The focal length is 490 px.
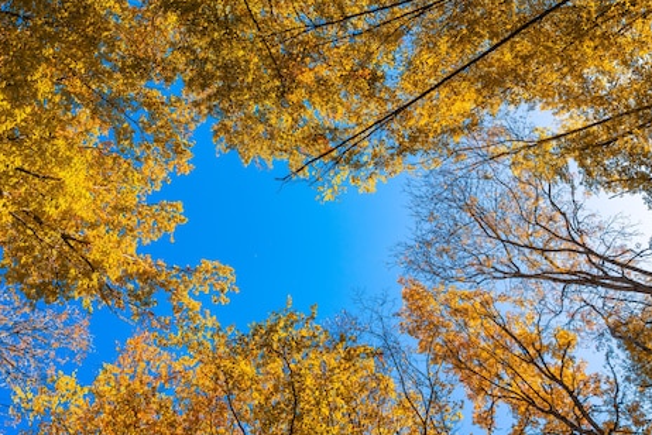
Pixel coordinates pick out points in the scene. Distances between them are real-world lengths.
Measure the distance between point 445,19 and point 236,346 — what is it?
3.98 m

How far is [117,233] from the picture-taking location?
571 cm

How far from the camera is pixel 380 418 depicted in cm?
538

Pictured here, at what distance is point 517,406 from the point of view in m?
7.69

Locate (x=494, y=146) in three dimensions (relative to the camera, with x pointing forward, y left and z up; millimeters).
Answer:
(6216, -2078, 898)

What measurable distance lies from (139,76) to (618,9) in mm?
4292

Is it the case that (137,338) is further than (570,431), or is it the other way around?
(137,338)

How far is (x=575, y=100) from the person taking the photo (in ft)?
17.9

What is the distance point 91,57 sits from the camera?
12.7 ft

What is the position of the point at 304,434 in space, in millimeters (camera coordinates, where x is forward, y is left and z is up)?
(4988, 235, -2160)

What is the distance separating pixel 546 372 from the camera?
689 centimetres

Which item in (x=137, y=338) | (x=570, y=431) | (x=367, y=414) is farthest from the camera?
(x=137, y=338)

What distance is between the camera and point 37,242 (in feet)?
16.5

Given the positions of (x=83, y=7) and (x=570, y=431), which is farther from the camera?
(x=570, y=431)

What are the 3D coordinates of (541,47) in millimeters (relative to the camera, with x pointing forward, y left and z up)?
(4488, -1924, 1539)

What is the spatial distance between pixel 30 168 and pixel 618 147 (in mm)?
5831

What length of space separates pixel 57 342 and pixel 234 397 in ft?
11.1

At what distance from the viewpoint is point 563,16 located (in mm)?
4442

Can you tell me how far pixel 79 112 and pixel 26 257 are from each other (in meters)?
1.84

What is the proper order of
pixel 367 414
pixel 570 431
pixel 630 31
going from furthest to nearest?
pixel 570 431 → pixel 367 414 → pixel 630 31

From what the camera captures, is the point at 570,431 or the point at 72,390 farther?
the point at 570,431

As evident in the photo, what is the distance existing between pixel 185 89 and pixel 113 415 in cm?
402

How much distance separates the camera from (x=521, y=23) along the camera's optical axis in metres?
4.36
